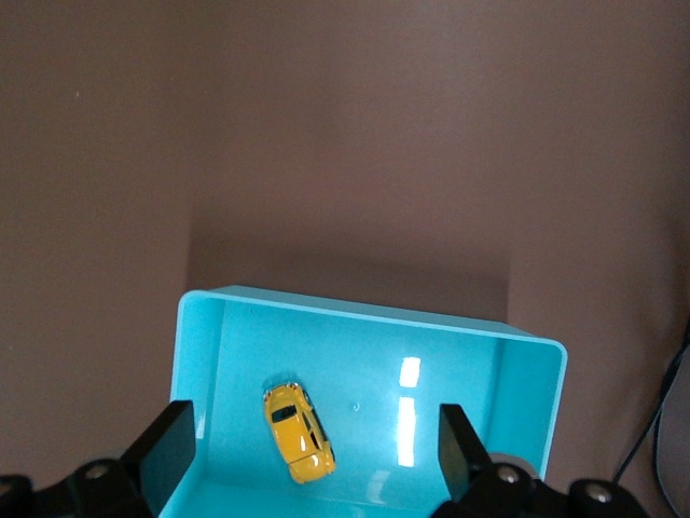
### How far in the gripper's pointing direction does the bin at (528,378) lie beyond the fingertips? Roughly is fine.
about 22 centimeters

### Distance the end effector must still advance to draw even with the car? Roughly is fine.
about 24 centimeters

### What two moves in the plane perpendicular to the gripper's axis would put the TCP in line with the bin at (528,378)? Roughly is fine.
18 centimeters right, 8 centimeters down

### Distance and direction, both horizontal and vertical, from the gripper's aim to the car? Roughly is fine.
4 centimeters left, 14 centimeters down

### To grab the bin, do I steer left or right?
right

